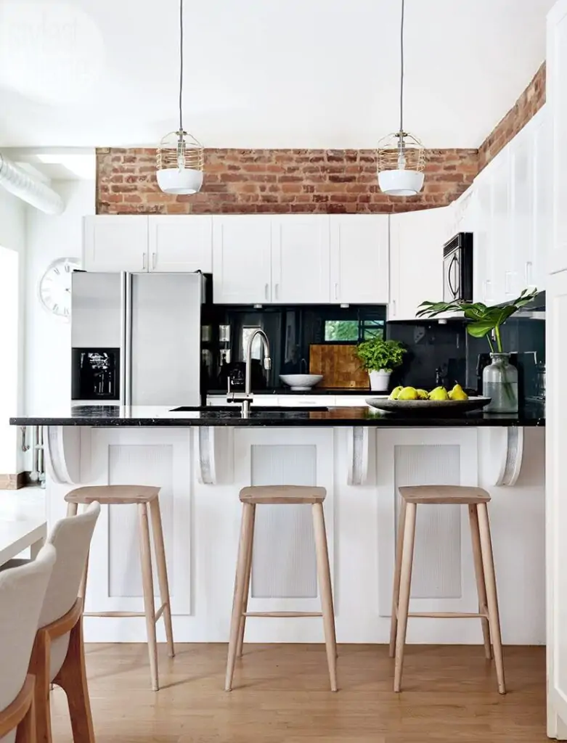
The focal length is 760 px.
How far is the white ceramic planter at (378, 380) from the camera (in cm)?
584.0
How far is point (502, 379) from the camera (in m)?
3.275
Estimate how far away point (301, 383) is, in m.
5.793
